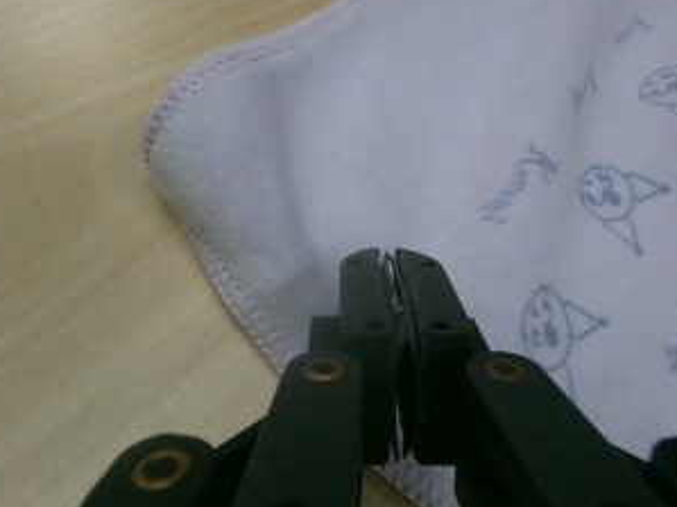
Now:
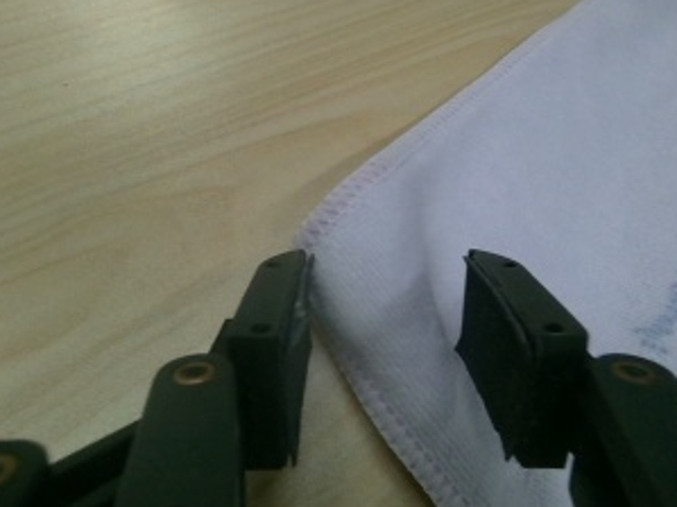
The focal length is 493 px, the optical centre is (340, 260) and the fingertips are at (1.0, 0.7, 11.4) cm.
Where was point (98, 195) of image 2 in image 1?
out of view
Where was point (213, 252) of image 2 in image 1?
[70, 206]
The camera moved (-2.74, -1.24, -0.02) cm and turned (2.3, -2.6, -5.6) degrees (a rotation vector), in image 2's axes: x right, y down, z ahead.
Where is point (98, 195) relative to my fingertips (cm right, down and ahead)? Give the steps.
In image 1: out of view, so can't triangulate
Depth by eye ≈ 12.4 cm
Right of the camera = (x - centre x) * depth / focal length = (98 - 340) * 12.4 / 493 = -6.1 cm
Down from the camera = (y - centre y) * depth / focal length = (195 - 260) * 12.4 / 493 = -1.6 cm
From the fingertips = (right, down, depth) - fingertips = (-6.1, -1.6, 12.4) - (1.0, 0.7, 11.4) = (-7.1, -2.3, 1.0) cm
Would the fingertips close on that exact spot? no
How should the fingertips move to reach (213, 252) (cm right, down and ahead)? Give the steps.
In image 1: (70, 206)
Lens distortion: small
With the camera's turn undone = (70, 206) rotated by (-2.3, 2.6, 5.6) degrees = (105, 203)
Shift in x = 105 - 213 = -108 px
Pixels from centre = 105 - 340 = -235 px
Depth = (focal length * move right - pixels from centre * move ahead) / shift = (493 * (-2.74) - (-235) * (-0.02)) / (-108) = (-1350.82 - 4.7) / (-108) = -1355.52 / (-108) = 12.6 cm
Right of the camera = (x - centre x) * depth / focal length = (213 - 340) * 12.6 / 493 = -3.2 cm
Down from the camera = (y - centre y) * depth / focal length = (252 - 260) * 12.6 / 493 = -0.2 cm
From the fingertips = (right, down, depth) - fingertips = (-3.2, -0.2, 12.6) - (1.0, 0.7, 11.4) = (-4.2, -0.9, 1.2) cm
Would the fingertips close on that exact spot? maybe
